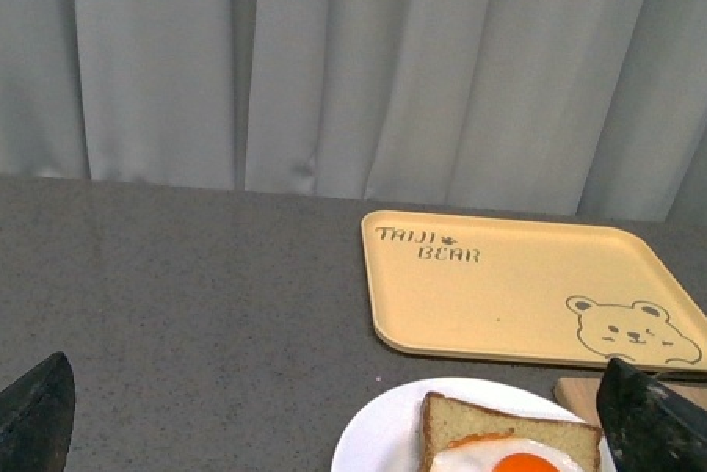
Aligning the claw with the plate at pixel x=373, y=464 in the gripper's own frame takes 5.3cm to the right and 24.1cm down.
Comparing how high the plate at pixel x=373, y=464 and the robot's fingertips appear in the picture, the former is lower.
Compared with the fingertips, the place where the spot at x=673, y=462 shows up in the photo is lower.
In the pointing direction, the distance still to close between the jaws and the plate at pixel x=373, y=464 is 19.8cm.
